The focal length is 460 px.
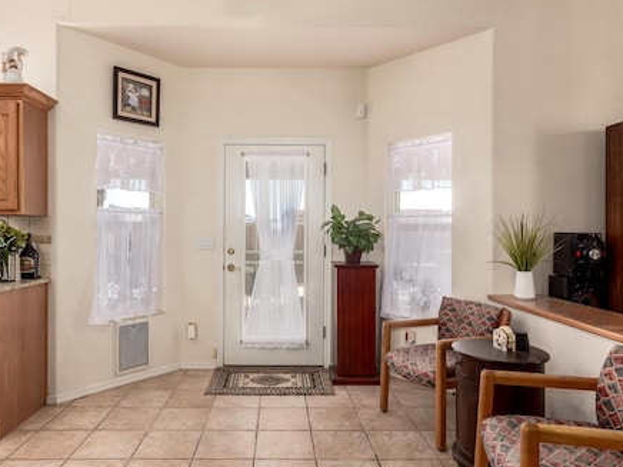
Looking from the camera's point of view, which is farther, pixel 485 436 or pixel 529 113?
pixel 529 113

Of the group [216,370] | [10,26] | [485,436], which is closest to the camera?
[485,436]

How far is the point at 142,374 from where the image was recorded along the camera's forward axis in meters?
4.04

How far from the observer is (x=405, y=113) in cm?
421

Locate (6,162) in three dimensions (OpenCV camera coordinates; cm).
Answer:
(-212, -49, 308)

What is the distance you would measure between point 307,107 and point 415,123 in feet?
3.33

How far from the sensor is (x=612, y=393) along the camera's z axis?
2.01m

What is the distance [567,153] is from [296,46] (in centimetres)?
231

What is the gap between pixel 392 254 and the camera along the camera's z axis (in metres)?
4.30

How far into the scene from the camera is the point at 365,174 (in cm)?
450

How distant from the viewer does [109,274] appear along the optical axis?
3.77 m

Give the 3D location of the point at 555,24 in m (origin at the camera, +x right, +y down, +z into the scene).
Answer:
(1.85, -1.60, 3.69)

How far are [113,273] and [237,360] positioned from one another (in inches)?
57.0

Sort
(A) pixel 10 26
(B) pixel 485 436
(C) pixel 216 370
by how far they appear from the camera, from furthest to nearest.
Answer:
(C) pixel 216 370 → (A) pixel 10 26 → (B) pixel 485 436

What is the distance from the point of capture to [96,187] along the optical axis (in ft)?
12.1

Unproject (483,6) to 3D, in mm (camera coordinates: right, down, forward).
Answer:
(1310, -1743, 3663)

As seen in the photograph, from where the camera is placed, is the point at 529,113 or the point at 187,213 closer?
the point at 529,113

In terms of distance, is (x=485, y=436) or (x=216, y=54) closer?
(x=485, y=436)

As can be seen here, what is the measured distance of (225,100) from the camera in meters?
4.37

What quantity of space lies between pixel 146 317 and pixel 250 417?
4.67ft

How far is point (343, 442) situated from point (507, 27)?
324 cm

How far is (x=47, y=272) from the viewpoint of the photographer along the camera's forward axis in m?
3.46

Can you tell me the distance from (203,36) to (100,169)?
1.37 m
